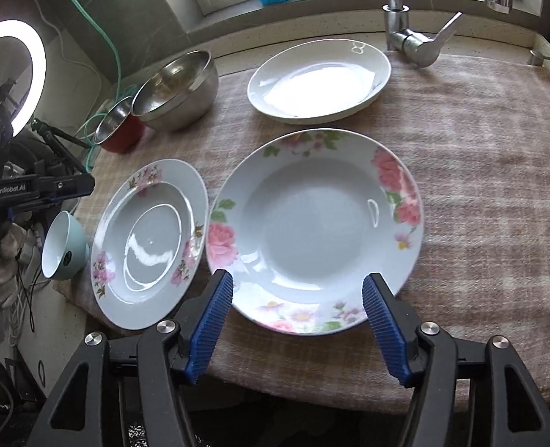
### From this vantage point, how far off is the surface at (226, 12)? Roughly is fine.
Maybe 46 centimeters.

### Find a red-sided steel bowl. Give the pixel, then the depth in cm. (Use "absent" if it's out of view.)
(117, 132), 35 centimeters

### Calculate the distance from the plain white plate @ (320, 81) to the surface at (356, 81). Roughly is fine. (Use "absent" if it's out of view.)
I get 5 centimeters.

### Distance of the rose-patterned plate @ (312, 225) from the lens? Roughly is fine. (Use "absent" if it's out of view.)
I'd say 23 centimeters.

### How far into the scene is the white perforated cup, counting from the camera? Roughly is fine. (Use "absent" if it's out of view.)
absent

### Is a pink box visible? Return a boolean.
false

